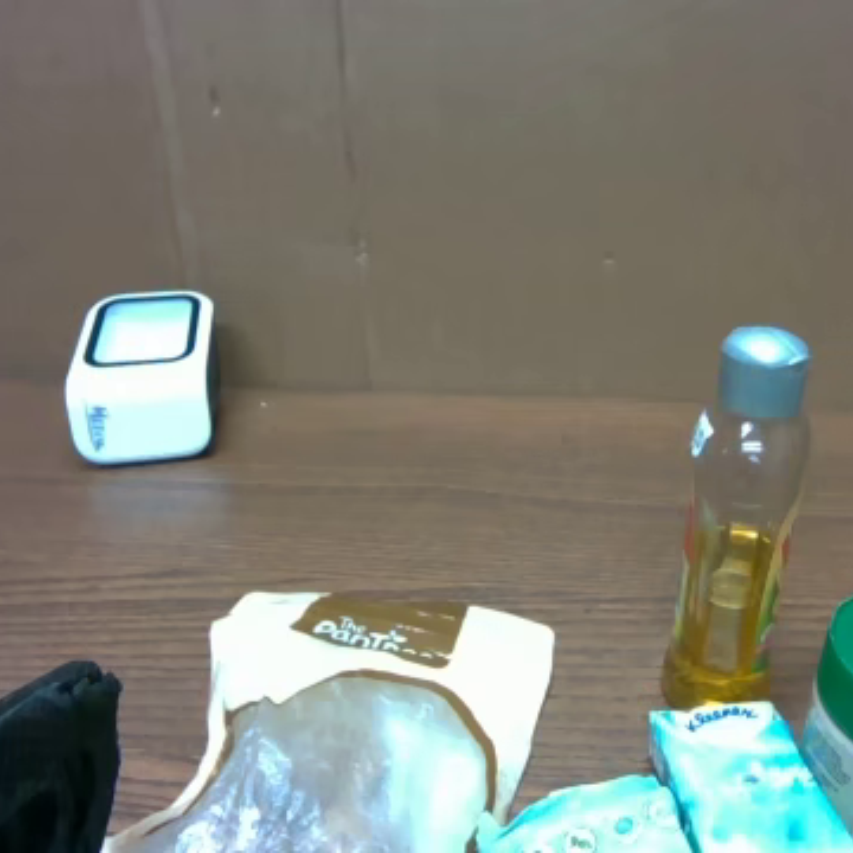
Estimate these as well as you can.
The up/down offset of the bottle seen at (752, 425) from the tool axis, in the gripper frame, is 4.4 cm down.
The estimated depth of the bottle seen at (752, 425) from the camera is 27.6 cm.
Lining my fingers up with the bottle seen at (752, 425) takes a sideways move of 8.3 cm right.
